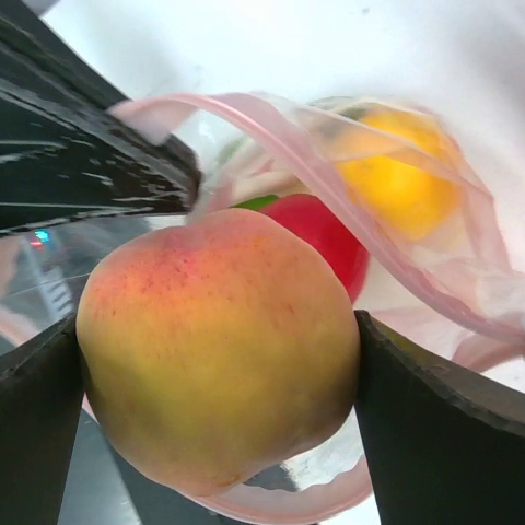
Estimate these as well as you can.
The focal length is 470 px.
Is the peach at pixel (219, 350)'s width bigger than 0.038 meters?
Yes
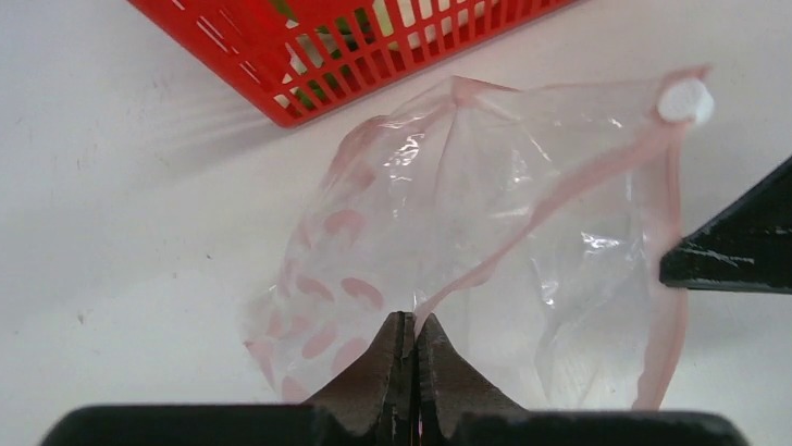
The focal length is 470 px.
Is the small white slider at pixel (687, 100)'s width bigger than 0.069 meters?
No
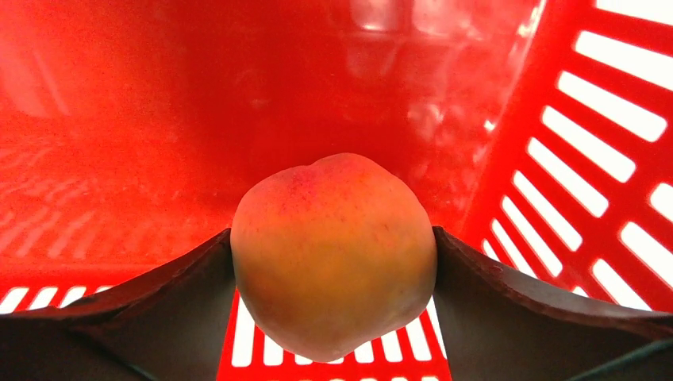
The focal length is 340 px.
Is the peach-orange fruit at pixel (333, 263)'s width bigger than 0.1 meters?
No
